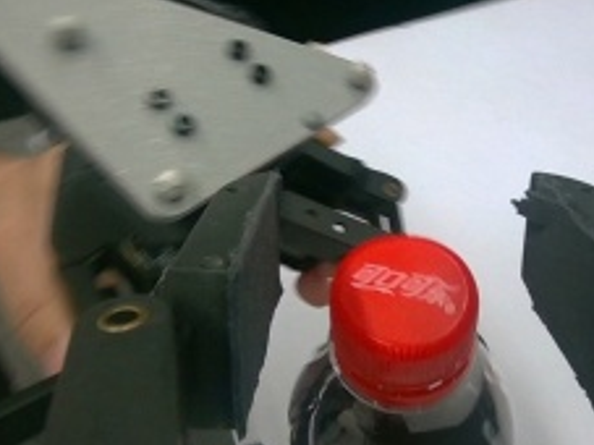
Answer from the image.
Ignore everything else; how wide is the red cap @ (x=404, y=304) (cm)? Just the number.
2.2
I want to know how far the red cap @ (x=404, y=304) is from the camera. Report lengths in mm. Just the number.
90
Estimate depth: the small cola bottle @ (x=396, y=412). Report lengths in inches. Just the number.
4.0
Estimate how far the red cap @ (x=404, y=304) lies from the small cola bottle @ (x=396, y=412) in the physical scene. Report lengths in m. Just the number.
0.024
